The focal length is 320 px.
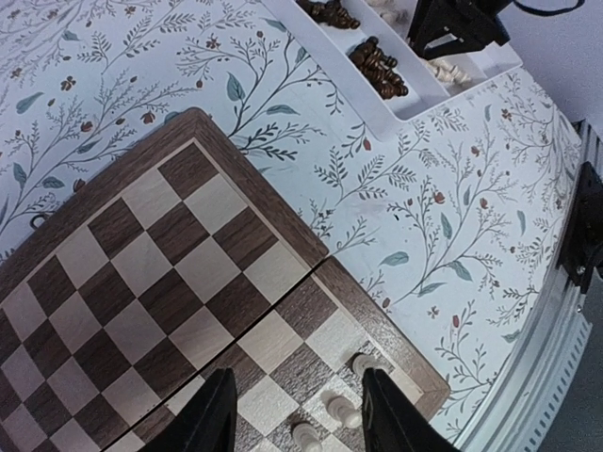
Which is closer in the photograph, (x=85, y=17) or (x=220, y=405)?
(x=220, y=405)

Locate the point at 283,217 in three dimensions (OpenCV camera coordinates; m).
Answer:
(-0.010, -0.002, 0.206)

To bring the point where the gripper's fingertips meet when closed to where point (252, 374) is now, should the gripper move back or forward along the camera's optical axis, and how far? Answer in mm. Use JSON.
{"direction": "forward", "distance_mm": 83}

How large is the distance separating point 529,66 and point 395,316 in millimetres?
472

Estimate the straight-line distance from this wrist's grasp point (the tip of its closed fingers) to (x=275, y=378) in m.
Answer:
0.097

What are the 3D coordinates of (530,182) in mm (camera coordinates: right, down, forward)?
(267, -45, 302)

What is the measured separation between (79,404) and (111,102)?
0.232 meters

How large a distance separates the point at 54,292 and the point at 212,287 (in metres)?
0.109

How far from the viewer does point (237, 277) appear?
19.1 centimetres

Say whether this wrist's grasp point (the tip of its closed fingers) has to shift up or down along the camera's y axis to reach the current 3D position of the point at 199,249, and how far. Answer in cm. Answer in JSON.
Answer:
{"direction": "up", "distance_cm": 3.5}

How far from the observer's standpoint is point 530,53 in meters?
0.375

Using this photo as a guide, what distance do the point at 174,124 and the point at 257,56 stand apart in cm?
11.3

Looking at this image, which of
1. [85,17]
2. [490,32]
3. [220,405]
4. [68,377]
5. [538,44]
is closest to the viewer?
[220,405]

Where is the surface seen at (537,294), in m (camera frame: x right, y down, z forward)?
(0.249, 0.076, 0.266)

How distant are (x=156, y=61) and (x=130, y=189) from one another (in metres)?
0.136

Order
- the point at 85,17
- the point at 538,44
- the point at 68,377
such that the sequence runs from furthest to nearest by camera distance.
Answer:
the point at 538,44 > the point at 85,17 > the point at 68,377

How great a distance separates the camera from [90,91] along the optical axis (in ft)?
0.743

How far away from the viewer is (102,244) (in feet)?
0.584

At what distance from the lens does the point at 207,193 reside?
20.0cm

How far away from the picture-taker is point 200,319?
17.9cm

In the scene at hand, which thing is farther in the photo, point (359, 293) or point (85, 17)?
point (85, 17)

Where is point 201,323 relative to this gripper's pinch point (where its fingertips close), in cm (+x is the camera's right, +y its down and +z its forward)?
(-5.8, 0.9, 8.5)

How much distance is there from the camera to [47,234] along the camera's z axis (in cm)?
17.1

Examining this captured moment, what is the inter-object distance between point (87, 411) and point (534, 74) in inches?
26.76

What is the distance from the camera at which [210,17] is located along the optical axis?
270mm

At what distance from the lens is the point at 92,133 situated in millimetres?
218

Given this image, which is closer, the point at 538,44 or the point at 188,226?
the point at 188,226
